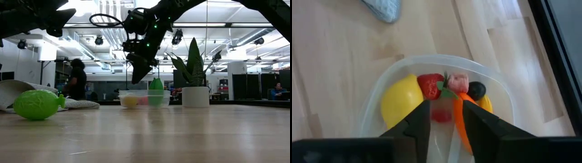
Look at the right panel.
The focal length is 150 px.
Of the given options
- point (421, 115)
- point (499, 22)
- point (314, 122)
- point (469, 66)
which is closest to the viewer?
point (421, 115)

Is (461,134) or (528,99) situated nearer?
(461,134)

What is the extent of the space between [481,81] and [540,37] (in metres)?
0.138

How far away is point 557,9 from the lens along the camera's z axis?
9.50 inches

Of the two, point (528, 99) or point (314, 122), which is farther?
point (528, 99)

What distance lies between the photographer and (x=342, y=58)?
0.578ft

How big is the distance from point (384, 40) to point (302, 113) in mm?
122

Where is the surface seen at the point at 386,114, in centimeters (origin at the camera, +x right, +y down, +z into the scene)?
(-4.7, 3.2, 14.1)

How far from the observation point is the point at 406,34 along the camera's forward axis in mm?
197

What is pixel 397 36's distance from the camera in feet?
0.637

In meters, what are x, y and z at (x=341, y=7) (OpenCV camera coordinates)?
(-0.118, -0.092, 0.184)

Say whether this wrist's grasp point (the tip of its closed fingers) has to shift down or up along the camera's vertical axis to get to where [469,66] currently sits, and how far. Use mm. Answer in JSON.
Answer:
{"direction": "up", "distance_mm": 39}

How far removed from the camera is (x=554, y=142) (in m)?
0.036

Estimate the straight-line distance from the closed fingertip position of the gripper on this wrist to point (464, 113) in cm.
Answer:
1.1

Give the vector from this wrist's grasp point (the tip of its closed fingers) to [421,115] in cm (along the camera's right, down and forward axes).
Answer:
(-1.8, 0.0, -3.0)

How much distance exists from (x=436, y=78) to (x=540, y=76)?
0.590 ft

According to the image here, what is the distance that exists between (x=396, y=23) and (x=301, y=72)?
0.124 meters

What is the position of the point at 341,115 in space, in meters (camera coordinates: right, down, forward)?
(-0.108, 0.039, 0.167)

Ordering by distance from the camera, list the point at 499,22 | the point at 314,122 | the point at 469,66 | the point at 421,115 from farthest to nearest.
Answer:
the point at 499,22, the point at 469,66, the point at 314,122, the point at 421,115

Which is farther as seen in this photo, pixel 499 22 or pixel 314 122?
pixel 499 22

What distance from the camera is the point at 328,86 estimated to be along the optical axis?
16.9 centimetres

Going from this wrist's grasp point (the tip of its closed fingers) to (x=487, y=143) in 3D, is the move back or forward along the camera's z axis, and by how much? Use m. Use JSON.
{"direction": "back", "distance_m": 0.039}

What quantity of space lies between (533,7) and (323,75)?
32.7cm

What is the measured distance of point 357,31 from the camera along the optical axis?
0.184m

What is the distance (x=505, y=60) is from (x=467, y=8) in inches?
3.85

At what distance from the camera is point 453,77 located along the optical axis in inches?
6.72

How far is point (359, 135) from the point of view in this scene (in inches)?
6.63
